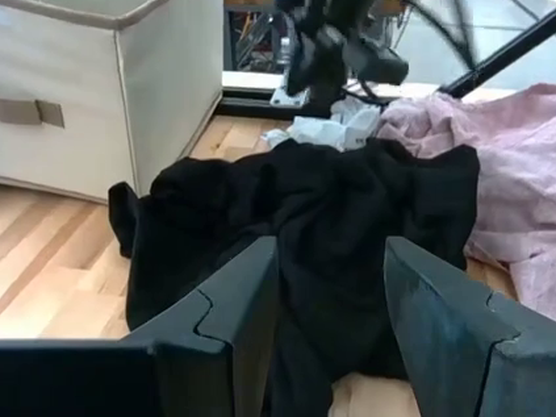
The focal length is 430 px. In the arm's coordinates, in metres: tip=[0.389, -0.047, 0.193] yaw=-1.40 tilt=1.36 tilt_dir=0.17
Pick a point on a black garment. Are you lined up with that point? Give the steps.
Black garment: at (308, 221)
Spot straight below the gripper: below the image
Offset right in the image ≈ -0.003 m
Offset up in the image ≈ 0.190 m
Image right, in the arm's axes = (cos(yaw), sin(yaw)) = (cos(-1.40), sin(-1.40)) = (0.170, -0.985)
Image up, in the arm's axes = (-sin(yaw), cos(yaw)) = (0.985, 0.170)
Move = offset right × image right + offset up × image up = -0.003 × (0.170, -0.985) + 0.190 × (0.985, 0.170) = (0.187, 0.035) m
Goal = tip + move = (0.389, -0.047) + (0.187, 0.035) = (0.576, -0.012) m
Length of the move = √(0.187² + 0.035²) = 0.190 m
Lined up (within 0.02 m)? 0.190 ≥ 0.02, so no
